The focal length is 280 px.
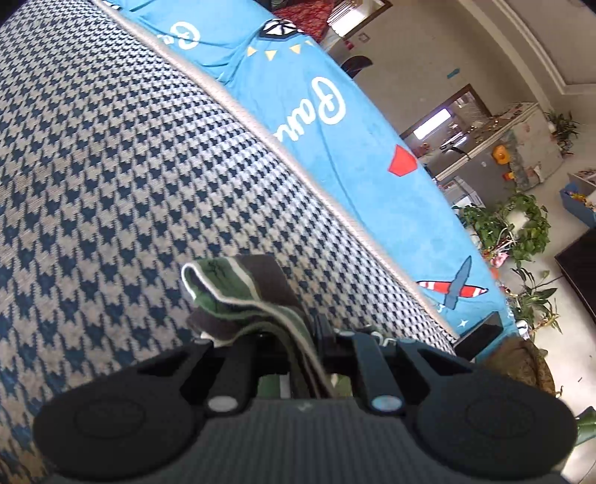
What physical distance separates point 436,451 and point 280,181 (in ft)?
1.26

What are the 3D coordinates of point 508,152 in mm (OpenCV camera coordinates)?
(1709, -876, 1738)

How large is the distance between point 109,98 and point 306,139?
31.2 centimetres

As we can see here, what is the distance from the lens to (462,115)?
342.3 centimetres

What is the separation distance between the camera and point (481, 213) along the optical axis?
148.7cm

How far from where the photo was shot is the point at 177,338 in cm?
16.8

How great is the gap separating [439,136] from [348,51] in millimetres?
2433

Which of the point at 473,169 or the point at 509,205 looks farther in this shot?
the point at 473,169

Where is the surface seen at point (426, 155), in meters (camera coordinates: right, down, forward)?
(1.362, -1.133, 2.742)

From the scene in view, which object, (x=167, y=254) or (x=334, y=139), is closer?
(x=167, y=254)

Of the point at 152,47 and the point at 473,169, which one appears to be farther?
the point at 473,169

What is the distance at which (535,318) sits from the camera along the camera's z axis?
103.8 cm

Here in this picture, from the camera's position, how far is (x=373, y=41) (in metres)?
3.16

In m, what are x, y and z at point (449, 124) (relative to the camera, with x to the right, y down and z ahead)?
(2.263, -2.076, 3.568)

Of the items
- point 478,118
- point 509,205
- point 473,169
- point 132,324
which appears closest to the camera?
point 132,324

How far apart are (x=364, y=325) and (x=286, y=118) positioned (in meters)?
0.34

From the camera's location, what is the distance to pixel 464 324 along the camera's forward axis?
60.2 cm

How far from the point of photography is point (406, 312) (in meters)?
0.47

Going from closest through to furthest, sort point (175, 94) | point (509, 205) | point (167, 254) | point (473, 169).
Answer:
point (167, 254) → point (175, 94) → point (509, 205) → point (473, 169)

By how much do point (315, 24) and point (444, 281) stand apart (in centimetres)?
172.5

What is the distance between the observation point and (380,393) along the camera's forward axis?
6.1 centimetres

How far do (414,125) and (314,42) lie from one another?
4.05 m

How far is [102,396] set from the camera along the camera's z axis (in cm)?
5.0
